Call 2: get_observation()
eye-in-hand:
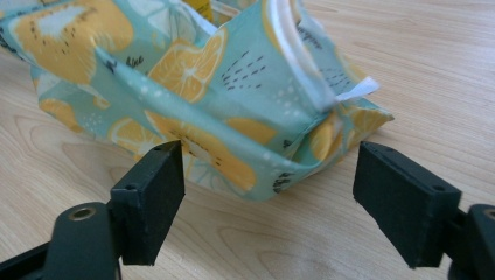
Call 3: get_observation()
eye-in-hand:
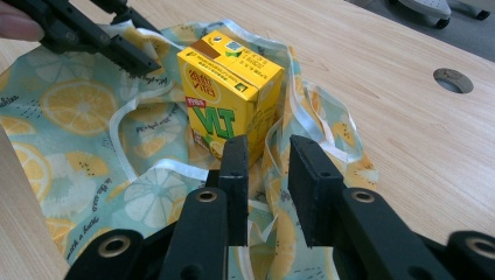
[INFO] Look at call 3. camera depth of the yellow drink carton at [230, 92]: 160 millimeters
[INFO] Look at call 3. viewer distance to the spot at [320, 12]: 416 millimeters
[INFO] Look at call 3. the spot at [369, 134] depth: 278 millimeters
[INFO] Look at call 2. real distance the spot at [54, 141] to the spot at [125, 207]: 198 millimeters
